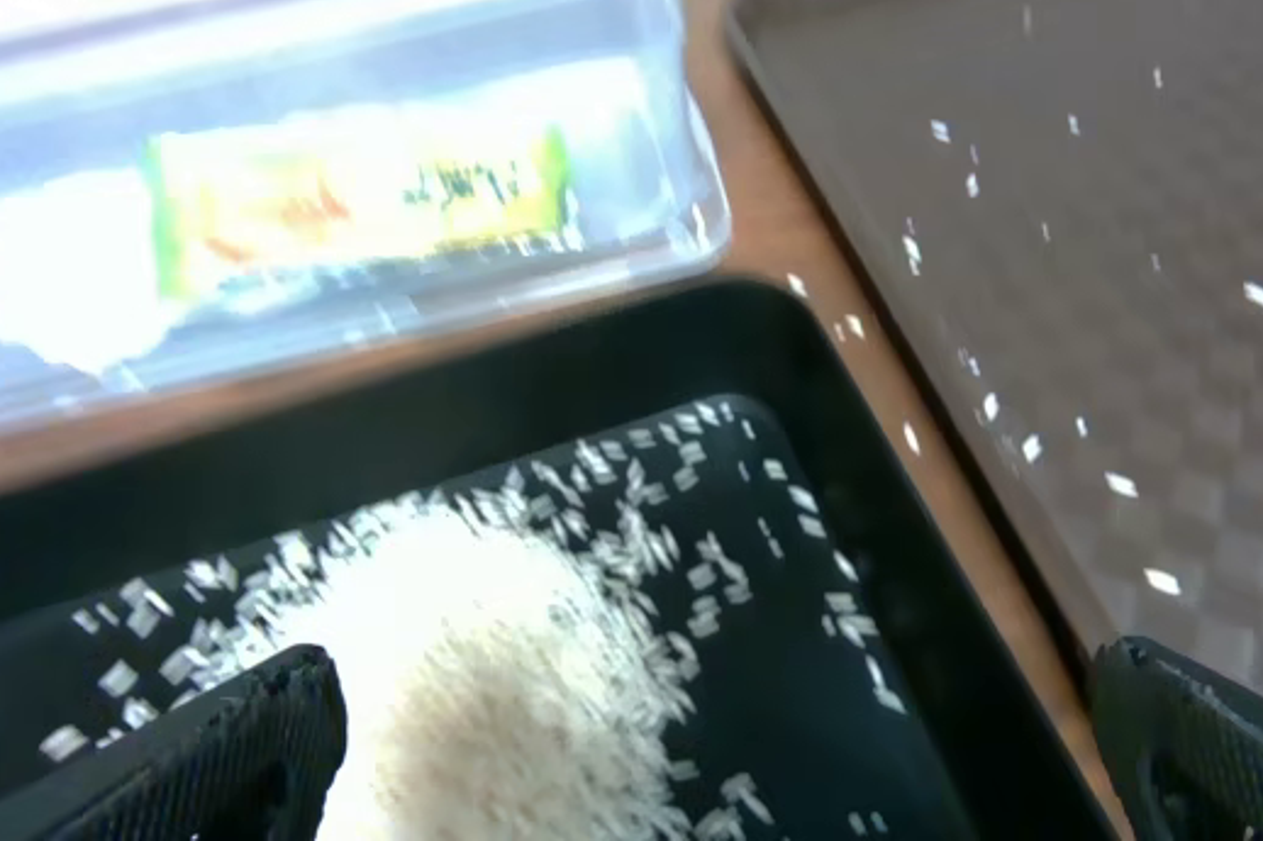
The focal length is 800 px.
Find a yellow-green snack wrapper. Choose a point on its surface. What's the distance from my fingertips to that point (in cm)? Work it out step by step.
Where the fingertips would meet: pixel (704, 685), depth ≈ 9.5 cm
Yellow-green snack wrapper: pixel (369, 186), depth ≈ 25.7 cm
Ahead = object depth − fingertip depth = 25.7 − 9.5 = 16.2 cm
Right of the fingertips ≈ -11.1 cm
Down from the fingertips ≈ -10.5 cm
Total distance = √(ahead² + right² + down²) = √(16.2² + (-11.1)² + (-10.5)²) = 22.3 cm
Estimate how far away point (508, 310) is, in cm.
26.3
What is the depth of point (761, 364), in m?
0.217
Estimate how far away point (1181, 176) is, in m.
0.269
